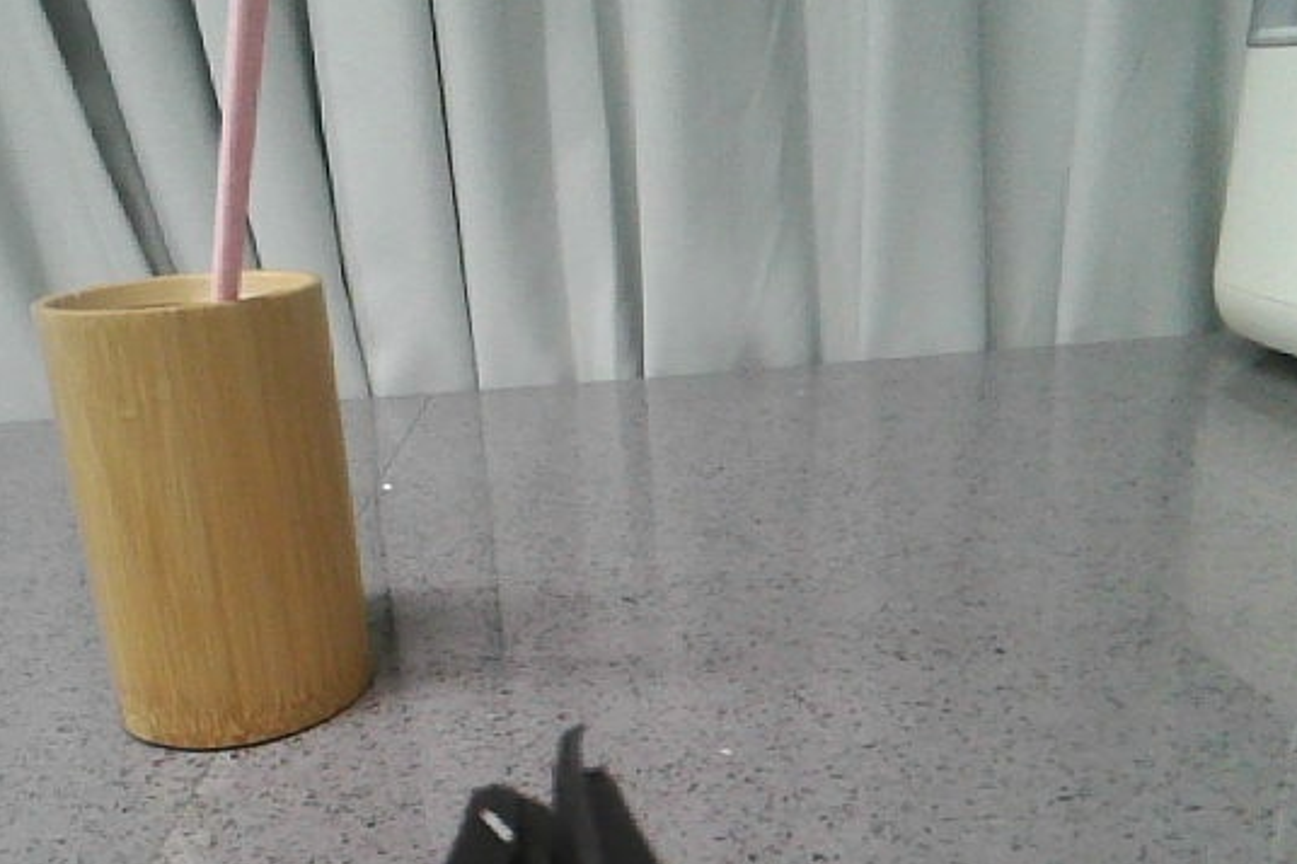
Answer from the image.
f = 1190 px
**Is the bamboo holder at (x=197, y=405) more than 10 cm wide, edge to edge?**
no

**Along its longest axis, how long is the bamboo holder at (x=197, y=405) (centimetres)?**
roughly 14.9 cm

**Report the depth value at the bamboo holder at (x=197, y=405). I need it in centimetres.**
roughly 31.8 cm

